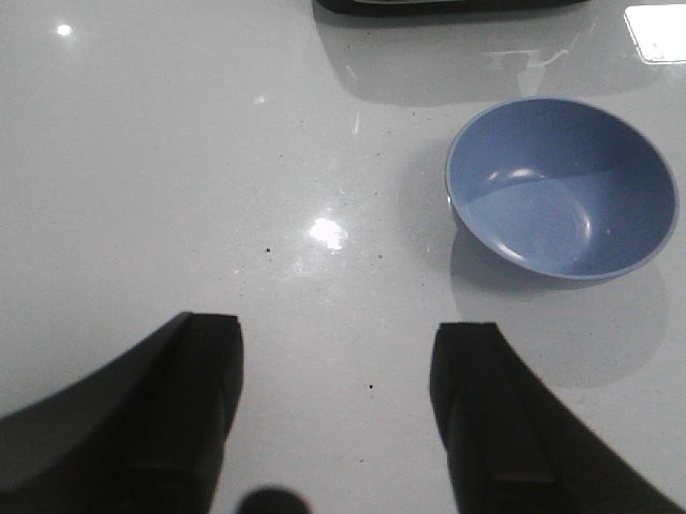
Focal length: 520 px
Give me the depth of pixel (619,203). about 13.6 in
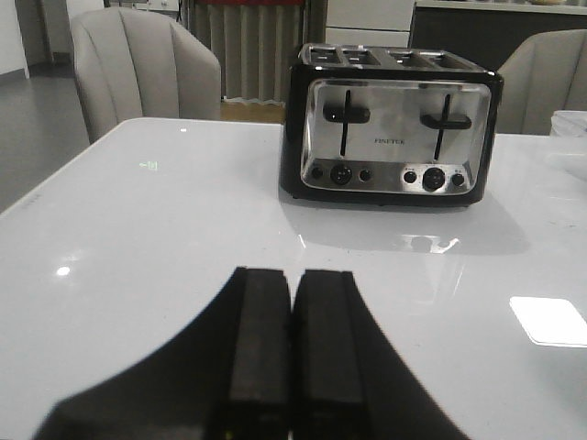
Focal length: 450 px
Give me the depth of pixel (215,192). about 23.9 in
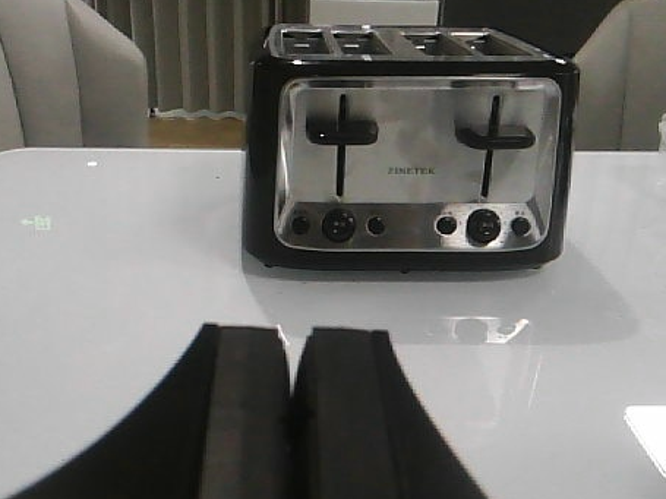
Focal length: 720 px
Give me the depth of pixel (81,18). about 61.1 in
